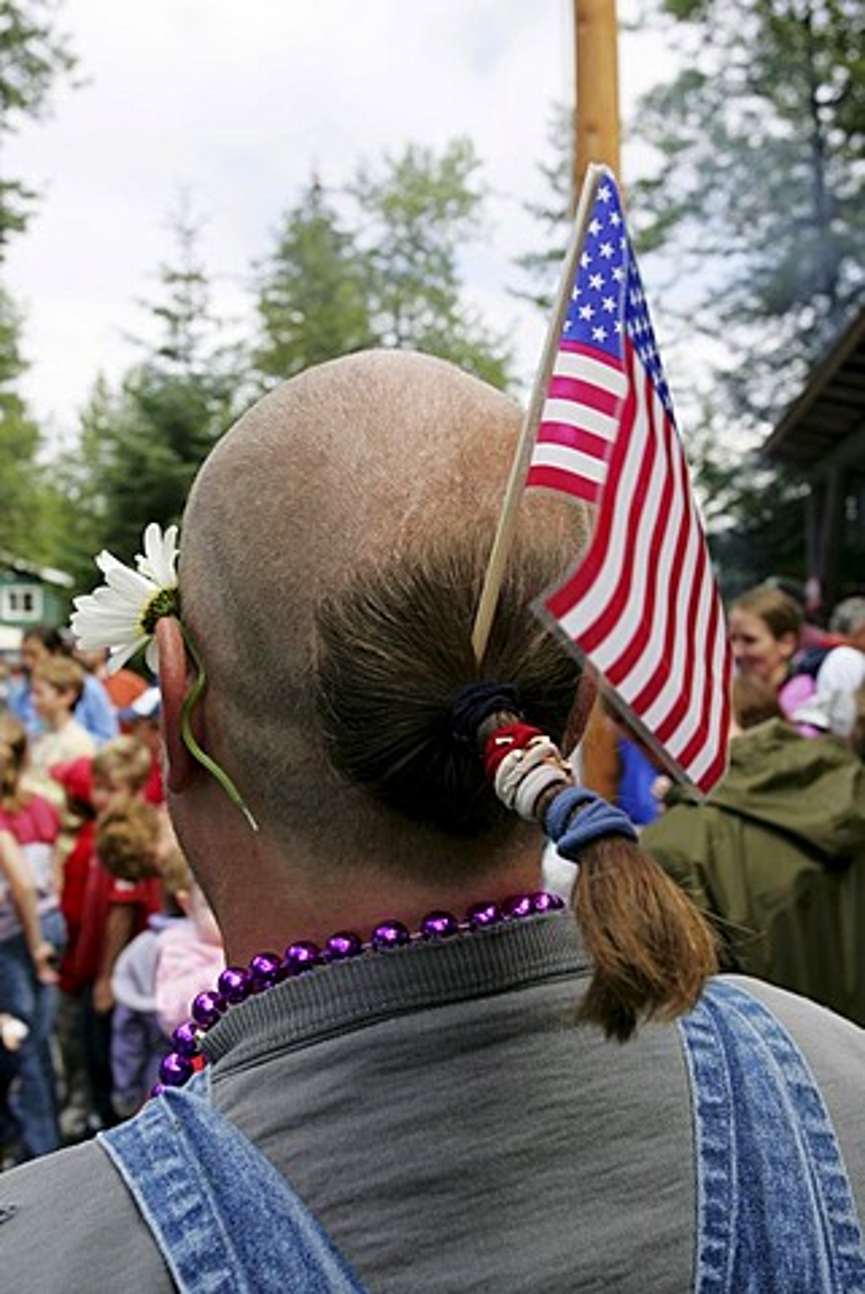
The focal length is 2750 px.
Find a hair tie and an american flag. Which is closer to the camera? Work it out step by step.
Hair tie: pixel (583, 820), depth ~ 95.8 cm
American flag: pixel (634, 516), depth ~ 105.6 cm
Depths: 95.8 < 105.6
Answer: hair tie
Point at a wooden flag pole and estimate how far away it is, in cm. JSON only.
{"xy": [532, 424], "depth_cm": 101.8}
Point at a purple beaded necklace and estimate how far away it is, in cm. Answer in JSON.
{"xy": [327, 955], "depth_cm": 107.6}
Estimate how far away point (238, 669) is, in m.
1.095
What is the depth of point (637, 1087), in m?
1.081
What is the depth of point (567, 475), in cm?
106.1
